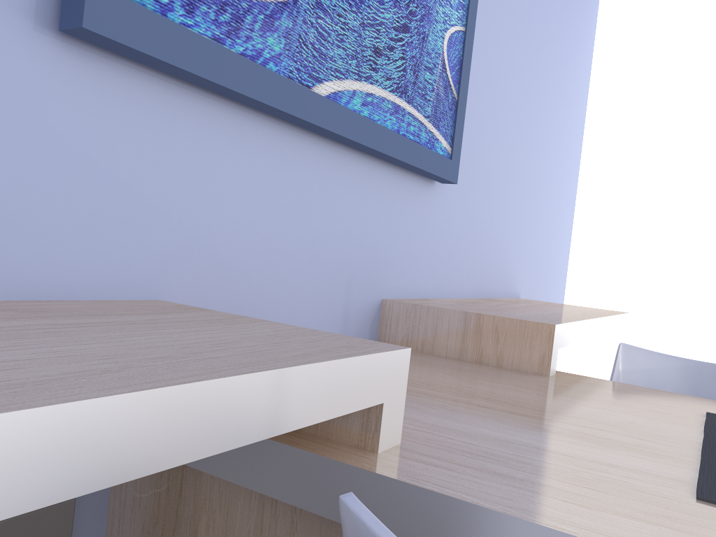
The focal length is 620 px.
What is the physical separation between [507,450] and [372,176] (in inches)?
35.5

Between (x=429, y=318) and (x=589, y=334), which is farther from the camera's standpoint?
(x=589, y=334)

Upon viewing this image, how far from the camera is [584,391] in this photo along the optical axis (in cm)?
130

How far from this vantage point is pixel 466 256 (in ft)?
7.11

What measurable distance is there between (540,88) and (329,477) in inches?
95.0

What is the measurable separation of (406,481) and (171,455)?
0.29m

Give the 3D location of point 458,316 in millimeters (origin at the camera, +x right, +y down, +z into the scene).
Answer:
(252, 121, 1560)

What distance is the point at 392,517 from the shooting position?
0.65 m

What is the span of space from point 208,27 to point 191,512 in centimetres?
72

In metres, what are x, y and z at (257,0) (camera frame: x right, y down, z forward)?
(-0.17, -0.45, 1.04)

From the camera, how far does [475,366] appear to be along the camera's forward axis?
148 centimetres

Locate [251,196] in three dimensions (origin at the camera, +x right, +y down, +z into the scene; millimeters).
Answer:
(-203, -136, 1181)

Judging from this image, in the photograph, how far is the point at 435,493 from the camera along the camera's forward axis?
0.63 meters

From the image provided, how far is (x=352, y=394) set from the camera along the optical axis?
0.67 m

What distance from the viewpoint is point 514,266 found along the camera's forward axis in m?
2.67

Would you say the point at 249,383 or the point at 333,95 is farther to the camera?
the point at 333,95

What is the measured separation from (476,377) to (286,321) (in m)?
0.42

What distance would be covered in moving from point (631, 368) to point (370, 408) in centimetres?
119

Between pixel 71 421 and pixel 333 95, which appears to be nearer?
pixel 71 421

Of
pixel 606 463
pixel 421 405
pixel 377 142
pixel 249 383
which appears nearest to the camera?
pixel 249 383

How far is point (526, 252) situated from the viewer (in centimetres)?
279

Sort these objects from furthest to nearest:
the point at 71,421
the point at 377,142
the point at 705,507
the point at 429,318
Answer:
the point at 429,318 → the point at 377,142 → the point at 705,507 → the point at 71,421

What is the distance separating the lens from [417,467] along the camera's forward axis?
27.5 inches
